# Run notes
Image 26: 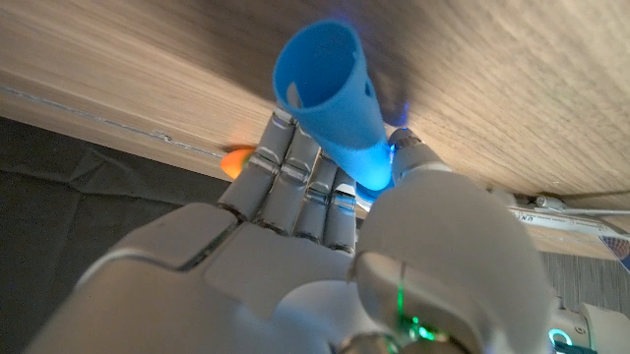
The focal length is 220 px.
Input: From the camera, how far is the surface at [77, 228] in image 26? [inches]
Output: 17.3
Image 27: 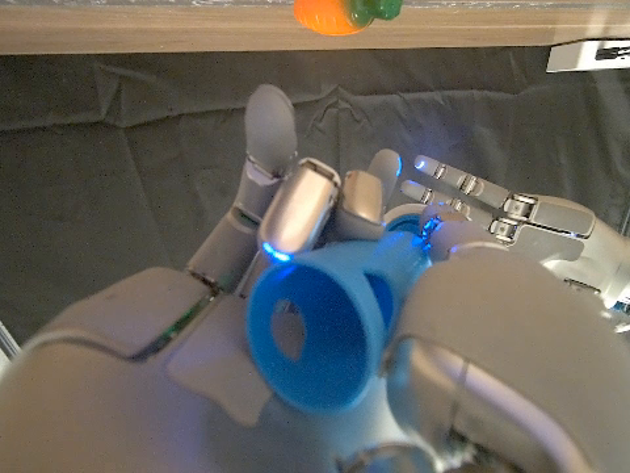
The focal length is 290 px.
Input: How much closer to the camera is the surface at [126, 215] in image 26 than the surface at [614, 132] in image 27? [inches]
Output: 11.5
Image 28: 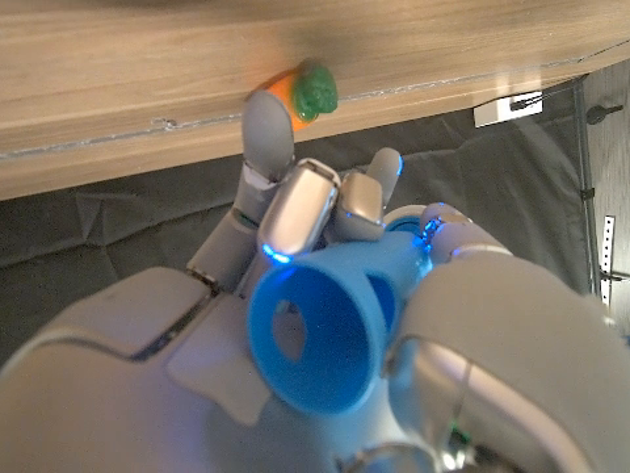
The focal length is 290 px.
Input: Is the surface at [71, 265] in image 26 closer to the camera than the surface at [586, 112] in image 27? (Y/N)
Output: Y
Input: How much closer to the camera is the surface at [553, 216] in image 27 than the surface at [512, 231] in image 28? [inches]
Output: 24.5
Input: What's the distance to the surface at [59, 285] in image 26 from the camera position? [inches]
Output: 16.2
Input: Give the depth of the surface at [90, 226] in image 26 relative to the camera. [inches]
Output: 17.7
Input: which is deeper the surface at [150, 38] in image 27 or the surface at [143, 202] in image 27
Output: surface at [143, 202] in image 27
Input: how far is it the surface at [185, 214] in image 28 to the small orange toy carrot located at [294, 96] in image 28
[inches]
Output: 15.1
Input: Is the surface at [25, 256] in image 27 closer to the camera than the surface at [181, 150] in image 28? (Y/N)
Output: N
